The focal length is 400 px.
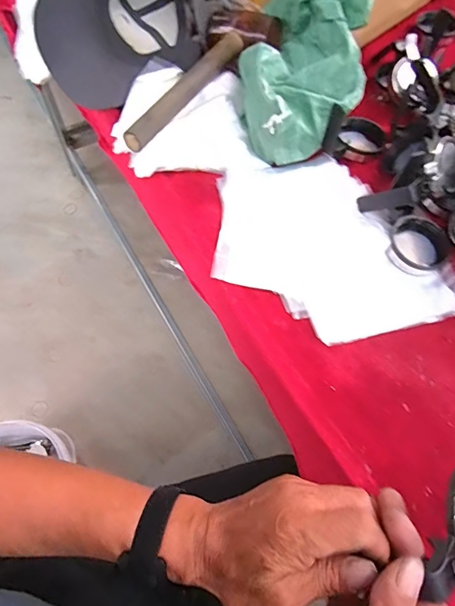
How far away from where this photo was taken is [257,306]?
1.425 ft

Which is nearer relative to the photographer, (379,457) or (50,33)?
(379,457)

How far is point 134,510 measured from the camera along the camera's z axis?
30.4 centimetres

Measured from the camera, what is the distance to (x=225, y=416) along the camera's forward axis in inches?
41.15

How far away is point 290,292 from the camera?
0.448 metres

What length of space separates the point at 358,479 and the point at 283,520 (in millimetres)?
126

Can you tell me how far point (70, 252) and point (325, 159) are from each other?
979 millimetres

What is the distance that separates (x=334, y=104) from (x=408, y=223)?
16.7 centimetres

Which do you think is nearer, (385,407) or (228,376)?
(385,407)

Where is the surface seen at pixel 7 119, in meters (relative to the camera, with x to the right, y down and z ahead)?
(-0.854, -0.712, 1.551)

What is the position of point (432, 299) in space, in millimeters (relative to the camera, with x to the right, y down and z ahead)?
(230, -3, 452)

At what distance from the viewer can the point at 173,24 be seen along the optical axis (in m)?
0.635

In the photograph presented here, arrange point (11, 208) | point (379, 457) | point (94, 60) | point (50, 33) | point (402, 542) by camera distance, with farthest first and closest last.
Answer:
point (11, 208)
point (94, 60)
point (50, 33)
point (379, 457)
point (402, 542)

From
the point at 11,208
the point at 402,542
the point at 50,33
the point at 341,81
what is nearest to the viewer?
the point at 402,542

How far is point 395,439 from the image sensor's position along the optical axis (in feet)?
1.260

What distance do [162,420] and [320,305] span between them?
2.343ft

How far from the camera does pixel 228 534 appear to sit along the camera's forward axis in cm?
28.8

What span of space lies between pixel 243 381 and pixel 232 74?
29.34 inches

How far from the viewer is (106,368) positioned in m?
1.070

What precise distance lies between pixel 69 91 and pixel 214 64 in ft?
0.822

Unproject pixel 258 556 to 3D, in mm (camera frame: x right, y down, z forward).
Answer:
(21, 168, 262)

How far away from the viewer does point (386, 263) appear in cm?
47.3

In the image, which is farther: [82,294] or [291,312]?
[82,294]
